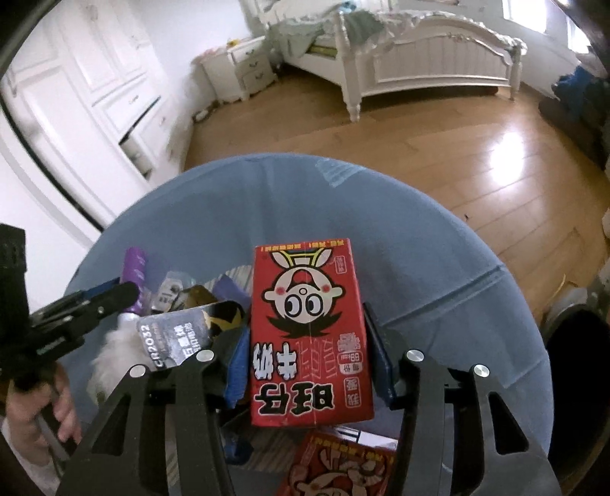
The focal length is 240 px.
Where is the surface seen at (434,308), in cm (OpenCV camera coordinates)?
(7.6, 3.3, 12.5)

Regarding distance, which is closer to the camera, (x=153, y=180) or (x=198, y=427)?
(x=198, y=427)

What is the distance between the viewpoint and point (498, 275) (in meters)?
0.118

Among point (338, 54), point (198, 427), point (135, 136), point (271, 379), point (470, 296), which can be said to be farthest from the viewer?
point (338, 54)

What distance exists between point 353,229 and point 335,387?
4.37 inches

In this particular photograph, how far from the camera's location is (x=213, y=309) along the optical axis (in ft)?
0.423

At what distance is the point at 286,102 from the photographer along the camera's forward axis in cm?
165.5

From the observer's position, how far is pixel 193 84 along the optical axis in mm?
1730

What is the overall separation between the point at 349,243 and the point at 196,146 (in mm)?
1991

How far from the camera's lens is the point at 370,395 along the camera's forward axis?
0.260 feet

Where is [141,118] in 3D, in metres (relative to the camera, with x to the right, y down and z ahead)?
(-0.876, -0.704, 0.857)

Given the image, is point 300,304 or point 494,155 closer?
point 300,304

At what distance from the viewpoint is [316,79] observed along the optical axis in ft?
6.059

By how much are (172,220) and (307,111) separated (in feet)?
5.205

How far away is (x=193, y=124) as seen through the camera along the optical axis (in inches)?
75.46

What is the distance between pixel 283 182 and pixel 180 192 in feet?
0.443

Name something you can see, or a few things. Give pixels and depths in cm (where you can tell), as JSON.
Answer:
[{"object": "battery card", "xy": [175, 336]}, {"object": "red milk carton", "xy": [309, 336], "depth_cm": 9.4}]

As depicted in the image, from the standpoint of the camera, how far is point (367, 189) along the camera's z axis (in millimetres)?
180
